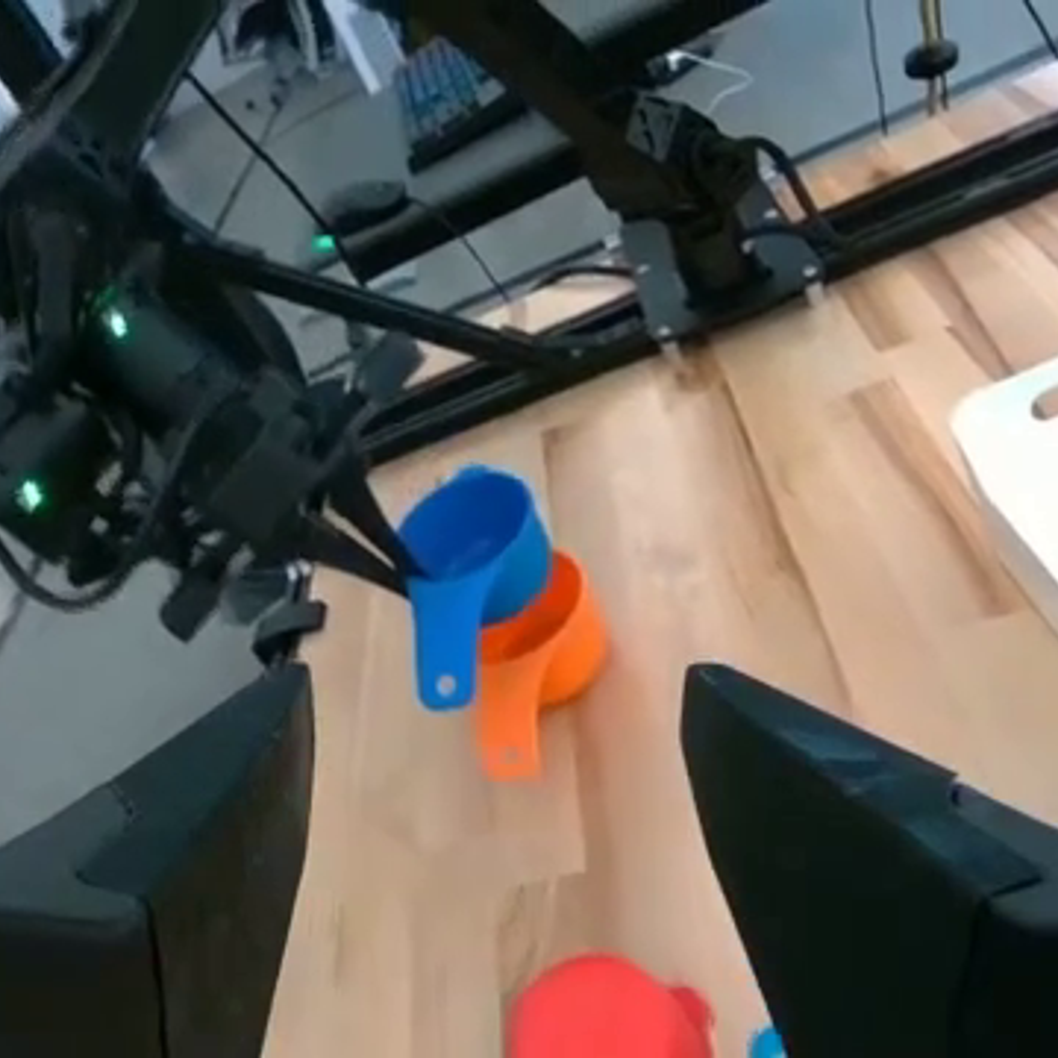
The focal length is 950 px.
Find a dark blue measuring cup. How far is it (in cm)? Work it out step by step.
Pixel: (471, 530)
Edge pixels: (410, 594), (544, 579)
Span in pixels = √((544 − 410)² + (594 − 579)²) = 135 px
Real span ≈ 6.9 cm
Distance from the camera = focal length × real span / span in pixels = 950 × 6.9 / 135 = 48.6 cm
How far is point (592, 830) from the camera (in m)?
0.469
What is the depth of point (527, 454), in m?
0.722
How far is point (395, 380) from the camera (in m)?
0.466
